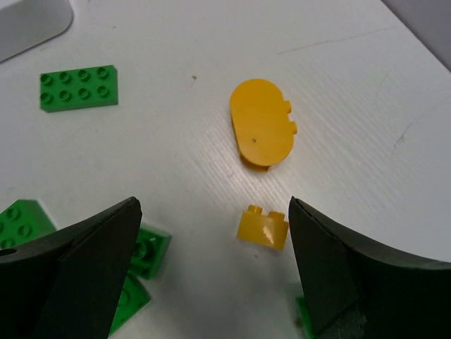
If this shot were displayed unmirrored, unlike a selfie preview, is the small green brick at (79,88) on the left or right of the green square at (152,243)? left
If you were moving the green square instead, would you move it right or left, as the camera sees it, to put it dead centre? right
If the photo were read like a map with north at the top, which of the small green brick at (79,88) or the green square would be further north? the small green brick
